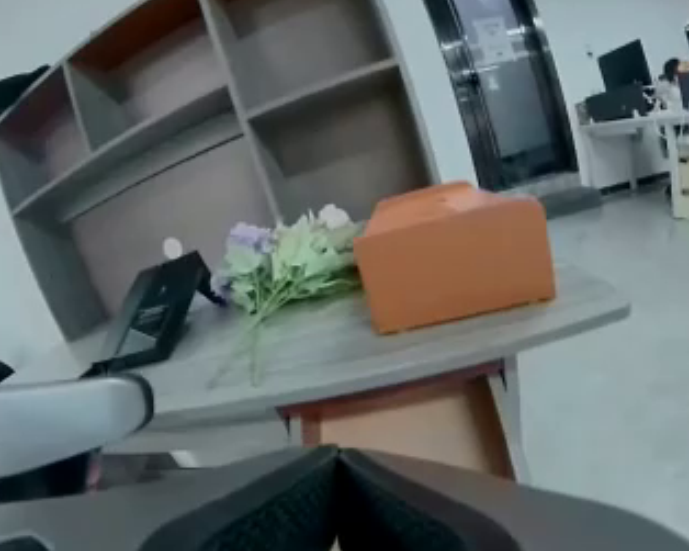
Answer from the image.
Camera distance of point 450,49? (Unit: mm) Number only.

2765

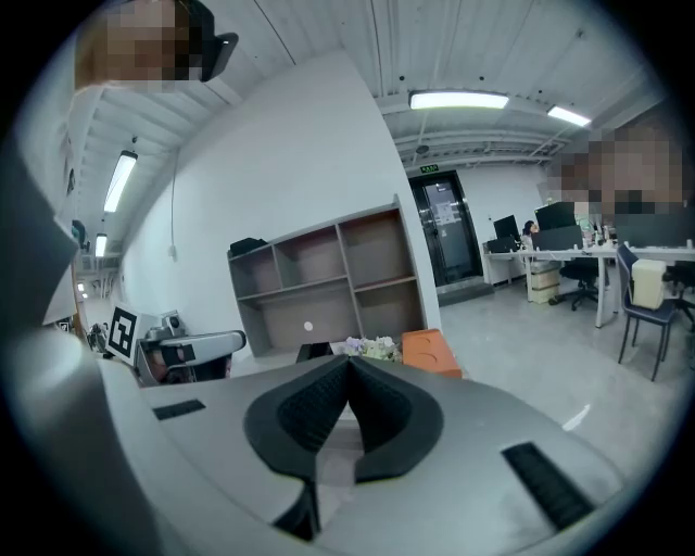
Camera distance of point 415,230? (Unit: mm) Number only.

690

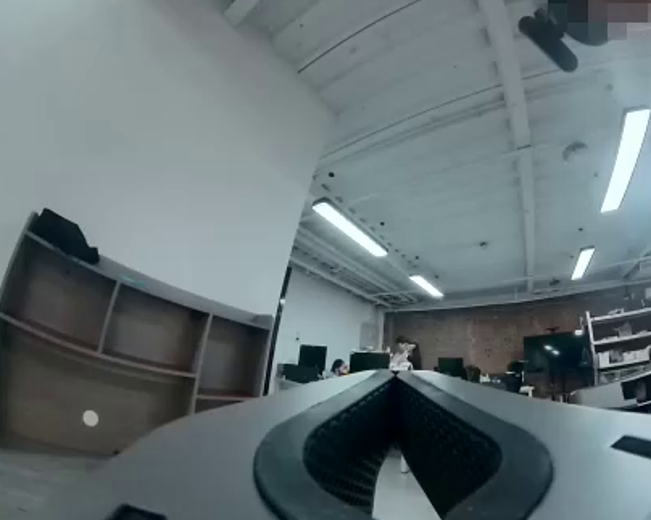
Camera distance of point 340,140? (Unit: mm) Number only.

2015

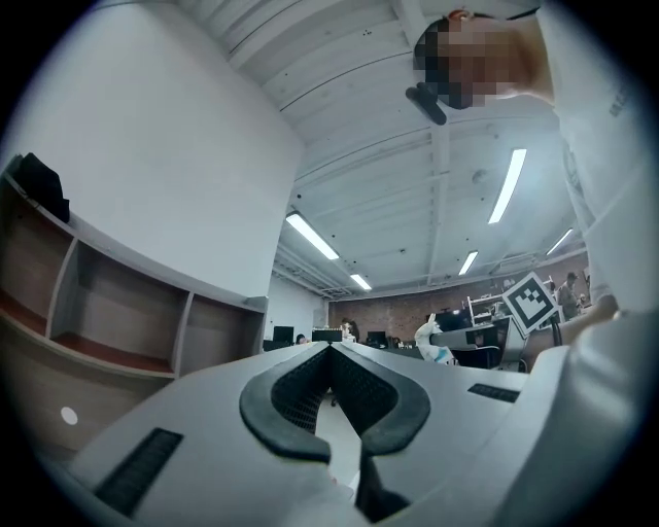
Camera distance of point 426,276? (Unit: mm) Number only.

4037

